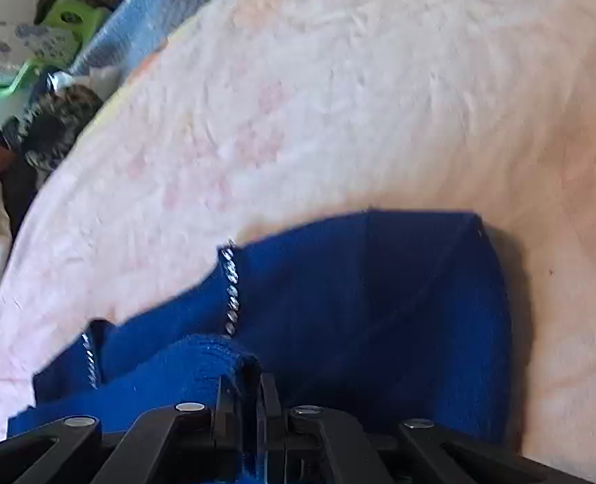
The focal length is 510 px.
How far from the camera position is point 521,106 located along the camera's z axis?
17.9 cm

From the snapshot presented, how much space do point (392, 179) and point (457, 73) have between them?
0.056 meters

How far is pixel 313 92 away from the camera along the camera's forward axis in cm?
28.3

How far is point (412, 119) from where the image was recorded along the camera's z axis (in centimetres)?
22.0

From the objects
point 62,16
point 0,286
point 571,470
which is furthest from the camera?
point 62,16

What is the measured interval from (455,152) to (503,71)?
1.61 inches

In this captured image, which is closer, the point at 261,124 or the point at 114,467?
the point at 114,467

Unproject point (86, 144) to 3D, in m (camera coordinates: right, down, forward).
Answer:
(-0.268, -0.127, 0.607)

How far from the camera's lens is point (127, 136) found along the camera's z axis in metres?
0.494

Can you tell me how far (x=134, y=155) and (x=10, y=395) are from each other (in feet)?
1.026

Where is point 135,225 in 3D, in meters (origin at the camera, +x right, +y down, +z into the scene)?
(-0.129, -0.014, 0.394)

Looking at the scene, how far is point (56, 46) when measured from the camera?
6.416 ft

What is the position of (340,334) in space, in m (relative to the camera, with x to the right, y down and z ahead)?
(0.016, 0.035, 0.193)

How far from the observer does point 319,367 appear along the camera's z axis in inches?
7.61

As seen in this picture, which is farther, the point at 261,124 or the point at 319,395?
the point at 261,124

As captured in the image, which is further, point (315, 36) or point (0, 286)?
point (0, 286)

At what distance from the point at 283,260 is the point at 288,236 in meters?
0.012

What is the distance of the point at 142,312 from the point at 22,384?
27.1 cm

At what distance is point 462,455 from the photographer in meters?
0.081

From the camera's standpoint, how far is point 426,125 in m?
0.213

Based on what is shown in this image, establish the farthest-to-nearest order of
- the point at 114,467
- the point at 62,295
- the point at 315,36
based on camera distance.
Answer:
the point at 62,295 > the point at 315,36 > the point at 114,467

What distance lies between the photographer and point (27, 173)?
30.61 inches

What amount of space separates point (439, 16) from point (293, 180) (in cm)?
11.4
